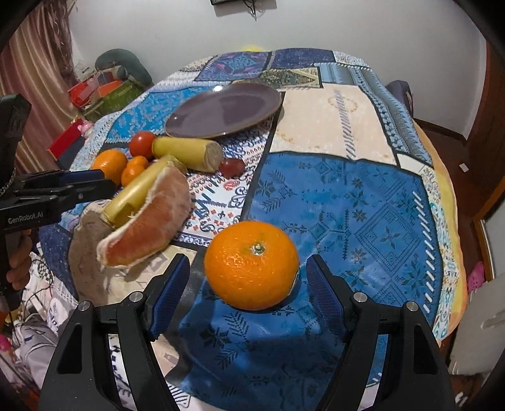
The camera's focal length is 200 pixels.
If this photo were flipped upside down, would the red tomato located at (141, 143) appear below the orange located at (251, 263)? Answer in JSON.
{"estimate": "yes"}
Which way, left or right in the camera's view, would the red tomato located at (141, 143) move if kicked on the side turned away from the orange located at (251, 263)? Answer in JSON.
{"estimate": "right"}
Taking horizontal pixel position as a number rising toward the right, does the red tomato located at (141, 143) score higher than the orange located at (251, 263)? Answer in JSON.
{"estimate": "no"}
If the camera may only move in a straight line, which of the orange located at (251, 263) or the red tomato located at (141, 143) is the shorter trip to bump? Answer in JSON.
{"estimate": "the orange"}
